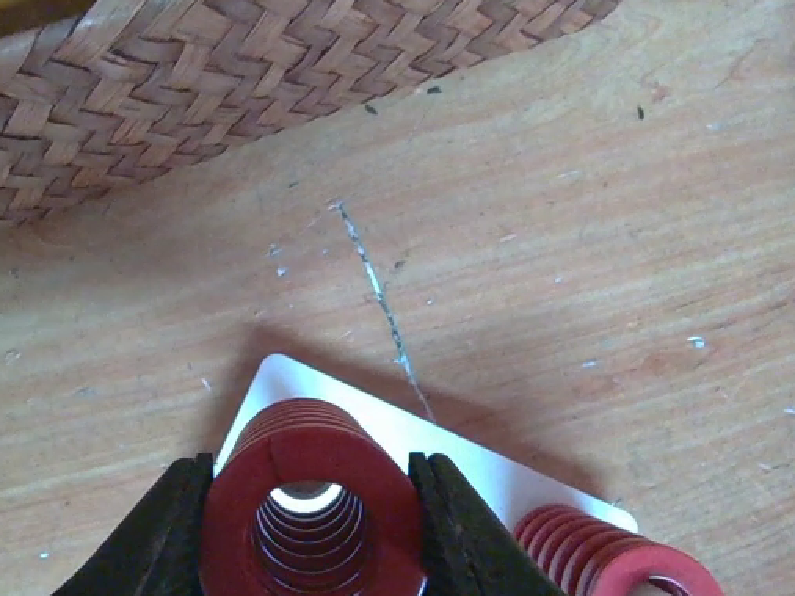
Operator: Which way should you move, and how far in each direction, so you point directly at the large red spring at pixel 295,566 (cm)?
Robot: left: 0.3; down: 1.0
